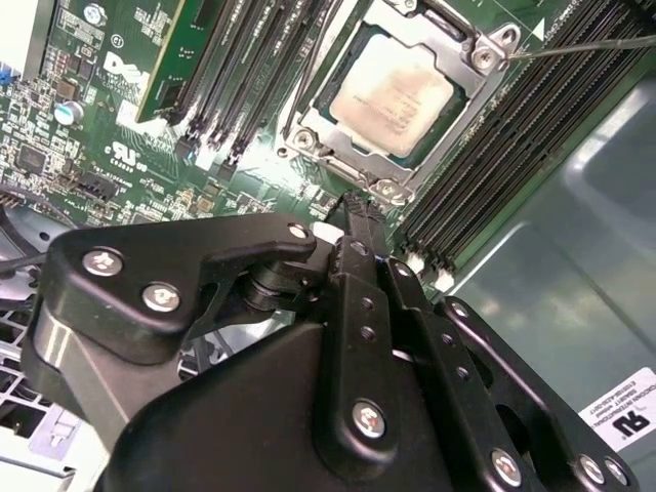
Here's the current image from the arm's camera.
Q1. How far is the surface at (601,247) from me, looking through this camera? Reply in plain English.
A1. Somewhere near 16.1 cm.

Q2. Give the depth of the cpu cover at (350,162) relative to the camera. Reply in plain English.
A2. Looks like 19.1 cm.

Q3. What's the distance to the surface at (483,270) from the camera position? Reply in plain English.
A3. That's 21.8 cm.

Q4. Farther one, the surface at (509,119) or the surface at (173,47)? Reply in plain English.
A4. That would be the surface at (509,119).

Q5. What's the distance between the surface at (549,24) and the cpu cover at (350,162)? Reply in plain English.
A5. The distance is about 10.0 cm.

